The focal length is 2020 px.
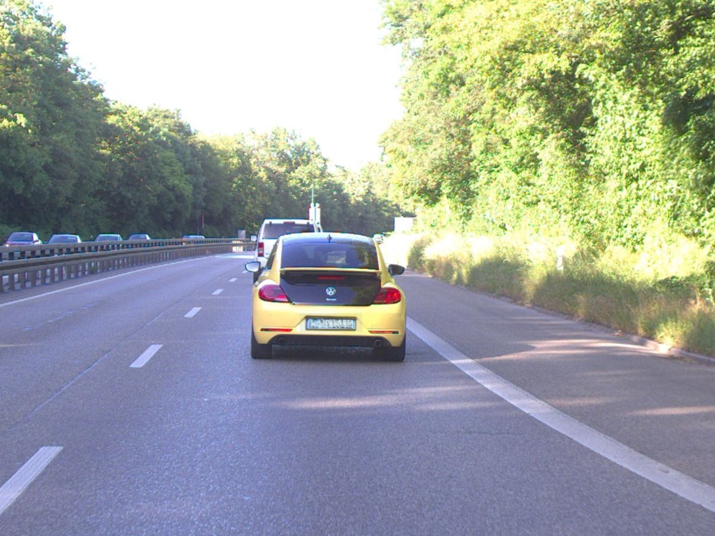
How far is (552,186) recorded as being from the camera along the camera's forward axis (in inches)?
2565

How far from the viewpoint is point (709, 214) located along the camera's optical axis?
3977 cm

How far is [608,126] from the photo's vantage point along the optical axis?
51647 millimetres

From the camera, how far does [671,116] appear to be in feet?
150

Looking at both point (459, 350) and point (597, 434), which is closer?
point (597, 434)

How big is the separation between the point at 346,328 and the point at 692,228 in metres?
22.7

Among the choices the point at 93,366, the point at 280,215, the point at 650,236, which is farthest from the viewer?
the point at 280,215

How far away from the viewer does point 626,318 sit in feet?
107

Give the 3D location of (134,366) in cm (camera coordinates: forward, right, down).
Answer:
(2122, -235, 103)

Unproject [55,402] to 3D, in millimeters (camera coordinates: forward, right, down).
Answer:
(17016, -2558, 1131)

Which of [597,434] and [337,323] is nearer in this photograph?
[597,434]

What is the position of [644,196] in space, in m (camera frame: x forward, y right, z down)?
(47.21, 6.70, -1.65)

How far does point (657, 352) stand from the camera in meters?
25.5

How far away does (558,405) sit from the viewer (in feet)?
58.0

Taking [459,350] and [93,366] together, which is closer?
[93,366]

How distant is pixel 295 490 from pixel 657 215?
36.1m

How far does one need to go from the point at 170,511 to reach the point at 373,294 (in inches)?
436

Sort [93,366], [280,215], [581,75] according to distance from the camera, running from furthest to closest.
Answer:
[581,75] > [280,215] > [93,366]

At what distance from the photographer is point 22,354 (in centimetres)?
2245

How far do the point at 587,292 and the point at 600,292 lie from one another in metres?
1.57

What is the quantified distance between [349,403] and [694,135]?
961 inches

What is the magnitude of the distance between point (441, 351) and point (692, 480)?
483 inches

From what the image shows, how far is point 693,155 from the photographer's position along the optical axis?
4150cm
